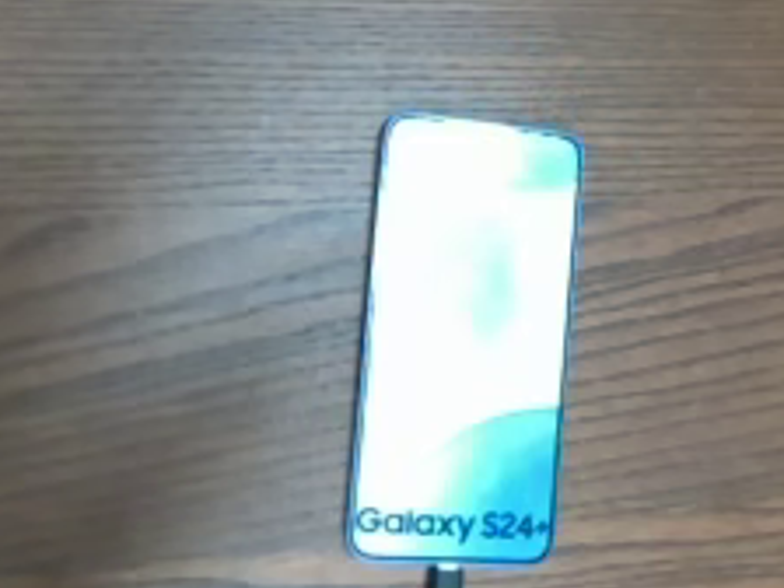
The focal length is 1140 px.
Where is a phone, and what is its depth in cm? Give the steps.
Pixel: (477, 218)
Endpoints: (448, 560), (486, 124)
Size in pixels = sqrt((486 - 448)^2 + (560 - 124)^2) = 438 px
Actual size ≈ 15.7 cm
Distance = focal length * actual size / size in pixels = 1140 * 15.7 / 438 = 40.9 cm
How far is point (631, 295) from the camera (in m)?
0.440
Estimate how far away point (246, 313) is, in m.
0.400
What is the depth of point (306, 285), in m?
0.406
